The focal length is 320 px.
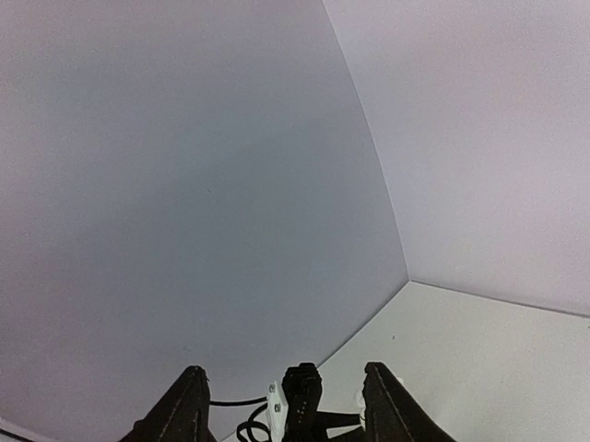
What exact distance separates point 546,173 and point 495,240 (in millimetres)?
191

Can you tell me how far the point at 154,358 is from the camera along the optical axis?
0.452 m

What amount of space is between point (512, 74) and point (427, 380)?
56.0 cm

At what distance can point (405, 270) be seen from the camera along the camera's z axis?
80.6cm

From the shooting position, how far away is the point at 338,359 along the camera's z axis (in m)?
0.649

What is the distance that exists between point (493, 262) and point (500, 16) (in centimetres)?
49.4

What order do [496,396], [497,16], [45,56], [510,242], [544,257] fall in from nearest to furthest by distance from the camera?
1. [45,56]
2. [497,16]
3. [496,396]
4. [544,257]
5. [510,242]

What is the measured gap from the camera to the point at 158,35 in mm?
419

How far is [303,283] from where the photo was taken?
0.614 metres

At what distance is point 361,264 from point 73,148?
613 millimetres

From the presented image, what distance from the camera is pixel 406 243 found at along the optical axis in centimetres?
77.8

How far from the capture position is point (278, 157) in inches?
22.19

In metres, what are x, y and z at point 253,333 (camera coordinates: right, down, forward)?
(-0.064, 0.207, 0.557)

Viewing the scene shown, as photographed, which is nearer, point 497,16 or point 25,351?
point 25,351

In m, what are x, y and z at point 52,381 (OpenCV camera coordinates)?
(-0.369, 0.250, 0.355)

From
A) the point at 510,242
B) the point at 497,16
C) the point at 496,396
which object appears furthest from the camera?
the point at 510,242

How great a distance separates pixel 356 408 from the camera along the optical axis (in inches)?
20.06

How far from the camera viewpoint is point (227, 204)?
0.513m

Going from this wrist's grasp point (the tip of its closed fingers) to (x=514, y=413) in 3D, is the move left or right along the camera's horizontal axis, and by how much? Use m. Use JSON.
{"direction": "right", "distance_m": 0.363}

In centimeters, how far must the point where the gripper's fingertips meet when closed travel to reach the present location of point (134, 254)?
40.9

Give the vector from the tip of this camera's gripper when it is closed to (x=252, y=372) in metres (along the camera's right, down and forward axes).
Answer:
(-0.069, 0.237, 0.465)

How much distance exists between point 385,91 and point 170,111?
1.422ft

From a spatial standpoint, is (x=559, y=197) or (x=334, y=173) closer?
(x=559, y=197)

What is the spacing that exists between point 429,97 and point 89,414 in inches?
33.03

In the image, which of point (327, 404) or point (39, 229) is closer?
point (39, 229)

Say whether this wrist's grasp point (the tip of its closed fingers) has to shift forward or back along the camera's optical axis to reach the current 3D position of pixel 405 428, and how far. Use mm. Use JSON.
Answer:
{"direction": "back", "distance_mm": 32}

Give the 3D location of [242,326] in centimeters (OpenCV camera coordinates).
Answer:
(-8.2, 18.8, 54.3)
